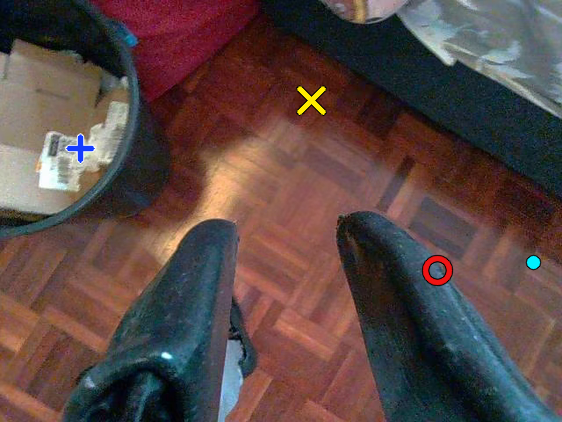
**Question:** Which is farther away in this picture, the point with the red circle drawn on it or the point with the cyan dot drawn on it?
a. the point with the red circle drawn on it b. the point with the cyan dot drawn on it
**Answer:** b. the point with the cyan dot drawn on it

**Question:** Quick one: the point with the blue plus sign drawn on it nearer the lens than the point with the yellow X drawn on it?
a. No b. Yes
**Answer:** b. Yes

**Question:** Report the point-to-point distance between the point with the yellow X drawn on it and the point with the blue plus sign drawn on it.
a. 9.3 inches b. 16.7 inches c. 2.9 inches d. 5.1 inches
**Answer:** b. 16.7 inches

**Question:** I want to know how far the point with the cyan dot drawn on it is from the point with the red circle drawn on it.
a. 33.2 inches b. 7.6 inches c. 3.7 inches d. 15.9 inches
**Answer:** a. 33.2 inches

